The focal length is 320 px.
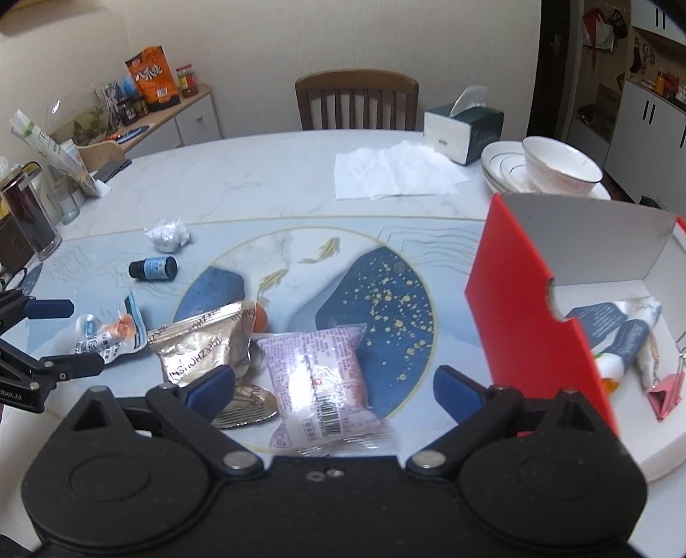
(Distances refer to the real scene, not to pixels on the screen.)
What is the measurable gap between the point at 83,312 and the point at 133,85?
1100mm

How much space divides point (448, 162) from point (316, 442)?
44.7 cm

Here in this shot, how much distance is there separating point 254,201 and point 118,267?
210 millimetres

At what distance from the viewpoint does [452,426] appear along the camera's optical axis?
20.7 centimetres

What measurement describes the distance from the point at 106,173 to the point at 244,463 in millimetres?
828

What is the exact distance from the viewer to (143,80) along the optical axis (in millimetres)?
823

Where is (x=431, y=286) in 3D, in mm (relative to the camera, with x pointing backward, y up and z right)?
(-297, 6, 92)

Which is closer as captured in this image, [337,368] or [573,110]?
[337,368]

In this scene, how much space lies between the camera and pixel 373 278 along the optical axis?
0.308m

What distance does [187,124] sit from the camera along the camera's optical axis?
0.936m

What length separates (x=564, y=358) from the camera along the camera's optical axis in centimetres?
13.4

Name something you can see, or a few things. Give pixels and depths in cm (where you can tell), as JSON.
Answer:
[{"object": "pink packet", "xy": [317, 378], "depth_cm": 19.6}, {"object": "pink clip", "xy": [665, 393]}]

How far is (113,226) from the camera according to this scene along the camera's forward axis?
1.423 ft

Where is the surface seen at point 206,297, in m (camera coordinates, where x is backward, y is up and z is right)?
(-0.310, -0.004, -0.132)

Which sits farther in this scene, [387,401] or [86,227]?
[86,227]

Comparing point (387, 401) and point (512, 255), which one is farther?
point (387, 401)

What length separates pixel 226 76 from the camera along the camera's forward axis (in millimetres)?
1007

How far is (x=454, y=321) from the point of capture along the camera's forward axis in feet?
0.879
